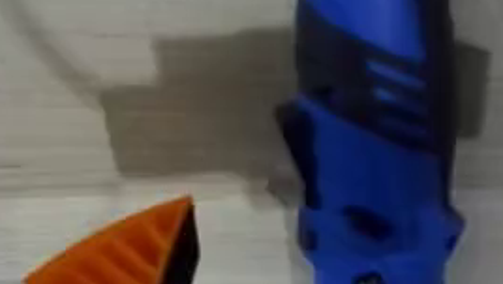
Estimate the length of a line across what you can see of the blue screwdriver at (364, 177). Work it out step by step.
Real size ≈ 4.5 cm
Endpoints: (303, 182), (449, 172)
Apparent size = √((449 − 303)² + (182 − 172)²) = 146 px
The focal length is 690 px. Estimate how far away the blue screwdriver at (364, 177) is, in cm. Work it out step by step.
Distance = focal length × real size / apparent size = 690 × 4.5 / 146 = 21.3 cm
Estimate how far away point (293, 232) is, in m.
0.259
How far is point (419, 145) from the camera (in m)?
0.201
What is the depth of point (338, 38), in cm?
18.2
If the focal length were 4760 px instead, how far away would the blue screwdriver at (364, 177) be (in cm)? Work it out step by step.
Distance = focal length × real size / apparent size = 4760 × 4.5 / 146 = 146.7 cm
